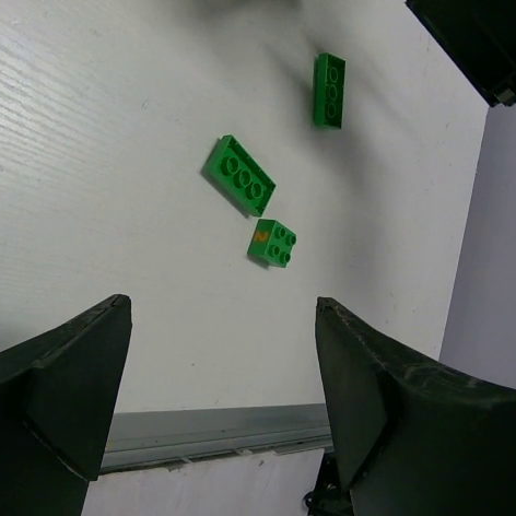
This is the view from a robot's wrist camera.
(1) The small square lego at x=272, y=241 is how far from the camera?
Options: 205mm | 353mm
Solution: 353mm
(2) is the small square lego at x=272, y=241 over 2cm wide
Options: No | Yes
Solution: Yes
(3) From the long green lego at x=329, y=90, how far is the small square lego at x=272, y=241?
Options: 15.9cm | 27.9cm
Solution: 15.9cm
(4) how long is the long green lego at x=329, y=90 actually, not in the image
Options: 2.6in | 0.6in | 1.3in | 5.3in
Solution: 2.6in
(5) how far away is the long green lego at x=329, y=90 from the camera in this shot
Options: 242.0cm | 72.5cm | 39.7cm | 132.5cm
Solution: 39.7cm
